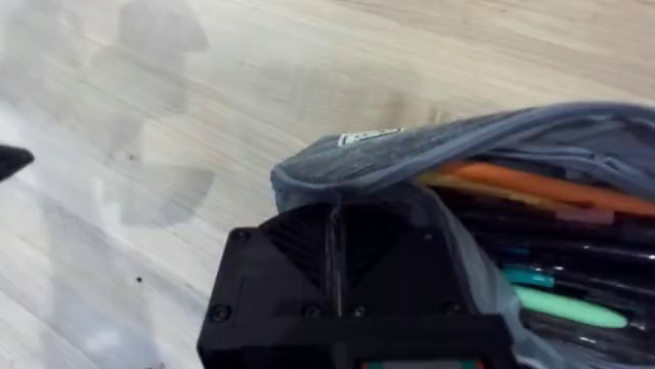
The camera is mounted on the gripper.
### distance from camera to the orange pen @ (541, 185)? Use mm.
195 millimetres

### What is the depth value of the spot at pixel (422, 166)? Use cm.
17.9 centimetres

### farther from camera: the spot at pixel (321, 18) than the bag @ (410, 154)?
yes

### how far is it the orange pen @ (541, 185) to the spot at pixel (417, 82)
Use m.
0.099 metres

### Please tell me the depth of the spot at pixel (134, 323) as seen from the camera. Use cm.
28.1 centimetres

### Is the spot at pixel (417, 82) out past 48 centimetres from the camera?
no

